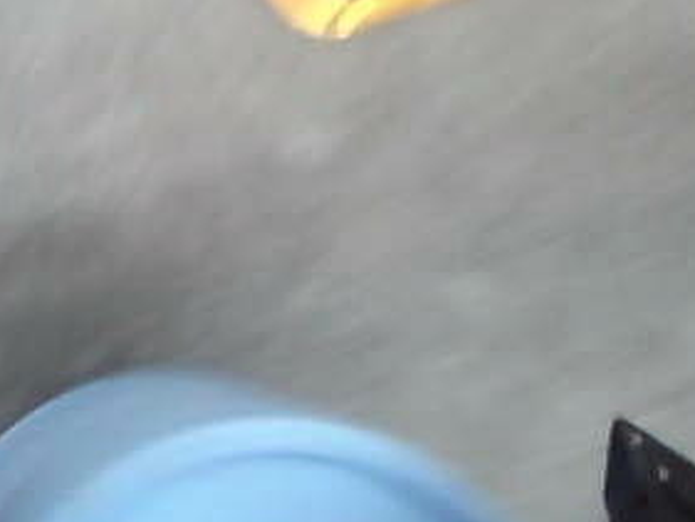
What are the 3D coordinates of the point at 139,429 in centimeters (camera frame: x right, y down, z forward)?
(-2.2, 1.8, 11.7)

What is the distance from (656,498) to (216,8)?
15.4 centimetres

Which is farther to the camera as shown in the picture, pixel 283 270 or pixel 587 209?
pixel 587 209

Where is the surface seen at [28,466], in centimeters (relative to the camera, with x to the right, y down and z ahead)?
(-4.2, 2.7, 14.7)

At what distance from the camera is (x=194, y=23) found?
0.23 metres

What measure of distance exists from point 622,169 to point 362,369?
75mm

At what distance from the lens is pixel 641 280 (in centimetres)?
24.7

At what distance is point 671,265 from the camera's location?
0.25 meters

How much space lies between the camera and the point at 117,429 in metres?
0.14

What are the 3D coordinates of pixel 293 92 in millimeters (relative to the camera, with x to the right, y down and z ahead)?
(-11, -36, 236)

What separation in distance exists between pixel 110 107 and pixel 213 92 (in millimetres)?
22

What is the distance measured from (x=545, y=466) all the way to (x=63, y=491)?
14.3 cm

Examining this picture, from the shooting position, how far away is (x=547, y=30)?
0.836ft

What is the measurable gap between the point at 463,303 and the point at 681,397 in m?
0.05

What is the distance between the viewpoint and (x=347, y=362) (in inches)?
8.89

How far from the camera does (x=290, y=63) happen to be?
237mm

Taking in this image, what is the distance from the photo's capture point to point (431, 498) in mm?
110

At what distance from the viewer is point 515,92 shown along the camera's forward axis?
0.817ft

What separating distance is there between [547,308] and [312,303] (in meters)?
0.05

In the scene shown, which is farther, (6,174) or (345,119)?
(345,119)
